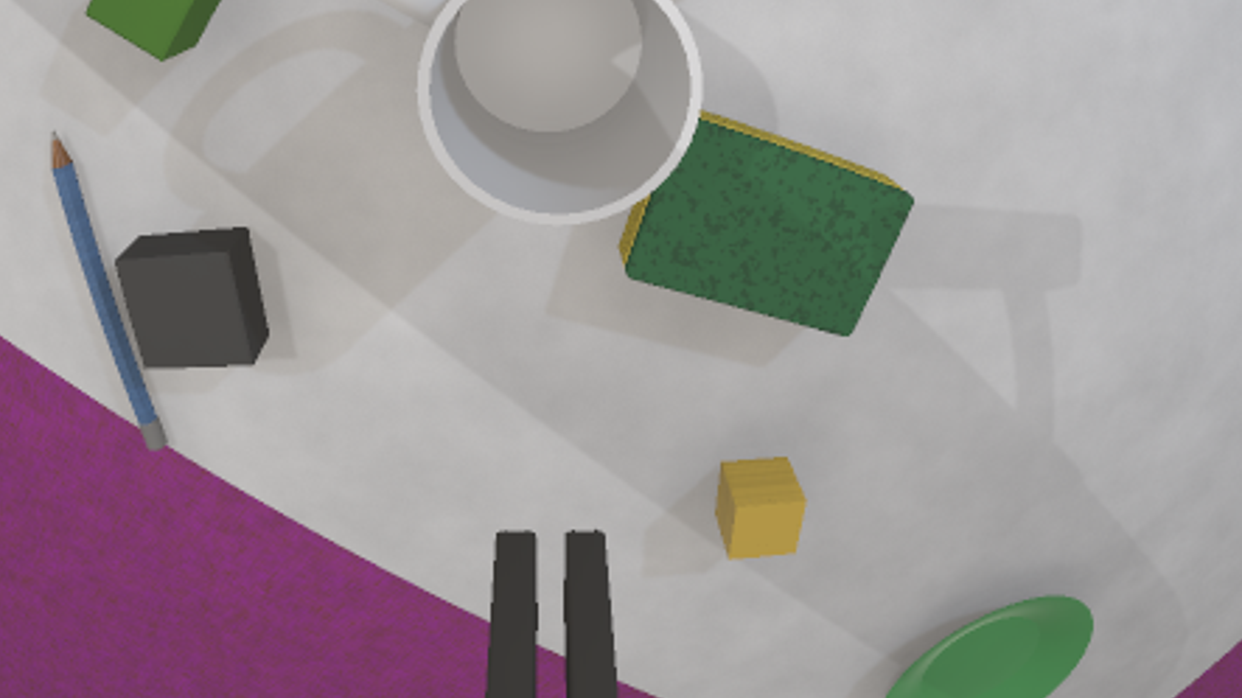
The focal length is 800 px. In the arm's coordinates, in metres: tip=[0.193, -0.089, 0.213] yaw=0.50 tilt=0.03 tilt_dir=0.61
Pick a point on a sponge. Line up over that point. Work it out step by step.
Sponge: pixel (766, 228)
Spot straight below the gripper: (529, 155)
Gap right in the image ≈ 0.082 m
Gap up in the image ≈ -0.019 m
Image right, in the arm's axes = (cos(yaw), sin(yaw)) = (cos(0.50), sin(0.50)) = (0.878, 0.479)
Image up, in the arm's axes = (-sin(yaw), cos(yaw)) = (-0.479, 0.878)
Move = gap right * image right + gap up * image up = 0.082 * (0.878, 0.479) + (-0.019) * (-0.479, 0.878) = (0.081, 0.023) m
Goal = tip + move = (0.193, -0.089) + (0.081, 0.023) = (0.274, -0.066) m
Distance to move = sqrt(0.081^2 + 0.023^2) = 0.084 m
Lined up already (within 0.02 m)? 0.084 >= 0.02, so no
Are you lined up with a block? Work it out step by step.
Block: pixel (194, 298)
Spot straight below the gripper: (529, 155)
Gap right in the image ≈ -0.126 m
Gap up in the image ≈ -0.041 m
Image right, in the arm's axes = (cos(yaw), sin(yaw)) = (cos(0.50), sin(0.50)) = (0.878, 0.479)
Image up, in the arm's axes = (-sin(yaw), cos(yaw)) = (-0.479, 0.878)
Move = gap right * image right + gap up * image up = -0.126 * (0.878, 0.479) + (-0.041) * (-0.479, 0.878) = (-0.091, -0.096) m
Goal = tip + move = (0.193, -0.089) + (-0.091, -0.096) = (0.102, -0.185) m
Distance to move = sqrt((-0.091)^2 + (-0.096)^2) = 0.132 m
Lined up (within 0.02 m)? 0.132 >= 0.02, so no
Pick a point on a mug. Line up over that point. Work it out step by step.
Mug: pixel (545, 74)
Spot straight below the gripper: (529, 155)
Gap right in the image ≈ 0.005 m
Gap up in the image ≈ 0.030 m
Image right, in the arm's axes = (cos(yaw), sin(yaw)) = (cos(0.50), sin(0.50)) = (0.878, 0.479)
Image up, in the arm's axes = (-sin(yaw), cos(yaw)) = (-0.479, 0.878)
Move = gap right * image right + gap up * image up = 0.005 * (0.878, 0.479) + 0.030 * (-0.479, 0.878) = (-0.010, 0.029) m
Goal = tip + move = (0.193, -0.089) + (-0.010, 0.029) = (0.183, -0.060) m
Distance to move = sqrt((-0.010)^2 + 0.029^2) = 0.031 m
Lined up already (within 0.02 m)? 0.031 >= 0.02, so no
